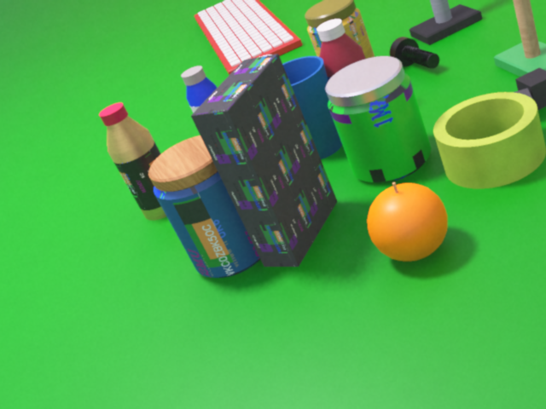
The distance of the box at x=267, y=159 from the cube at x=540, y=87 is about 313 mm.
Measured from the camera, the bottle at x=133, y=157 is 857 mm away.
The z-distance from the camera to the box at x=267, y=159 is 673 mm.
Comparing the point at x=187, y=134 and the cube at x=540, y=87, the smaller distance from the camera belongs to the cube at x=540, y=87.
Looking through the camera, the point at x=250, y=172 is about 659 mm away.
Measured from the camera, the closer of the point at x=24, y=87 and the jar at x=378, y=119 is the jar at x=378, y=119.
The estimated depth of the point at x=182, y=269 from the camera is 786 mm.
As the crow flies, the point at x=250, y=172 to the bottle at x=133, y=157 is 244 mm.
